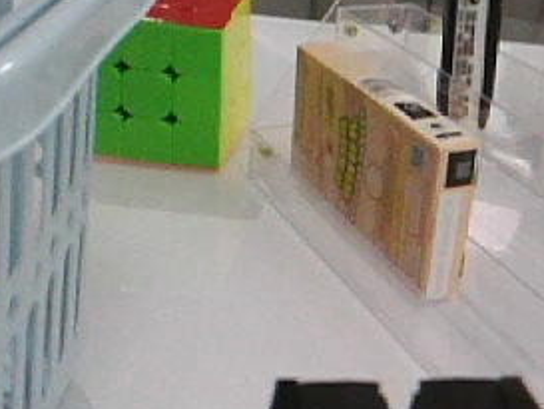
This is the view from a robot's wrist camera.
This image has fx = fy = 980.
Estimate the distance that separates pixel <132, 152> and pixel <351, 28>. Answer in mm. Number only. 152
depth from camera for pixel <248, 274>
Answer in mm. Number only. 504
Estimate, in the real 3D scene, the distance from pixel <248, 274> to pixel <176, 358>. Answer in mm. Number only. 77
Can you tell how far pixel <132, 152> is from the camera (mm)? Number only. 607
How far into the scene is pixel <176, 358>, counting from the camera (mm)? Number only. 440
